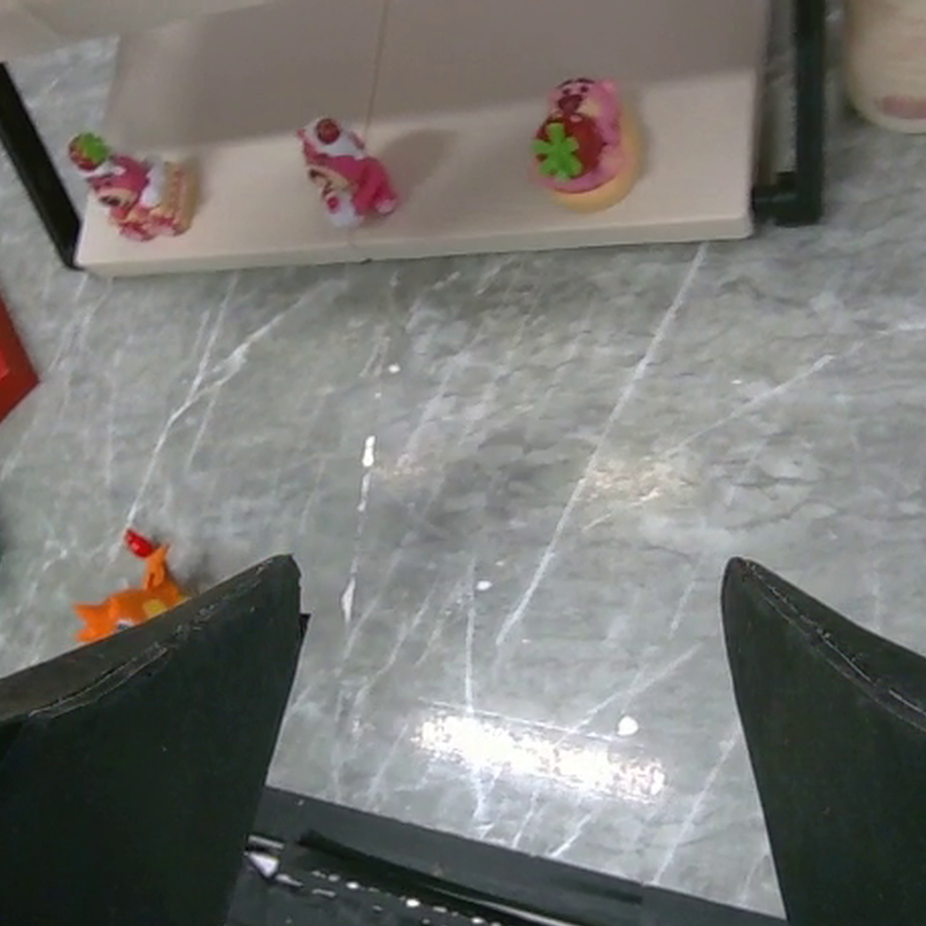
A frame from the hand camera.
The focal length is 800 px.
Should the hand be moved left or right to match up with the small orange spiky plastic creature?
left

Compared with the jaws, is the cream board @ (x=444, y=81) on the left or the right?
left

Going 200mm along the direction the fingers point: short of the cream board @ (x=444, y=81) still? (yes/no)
yes

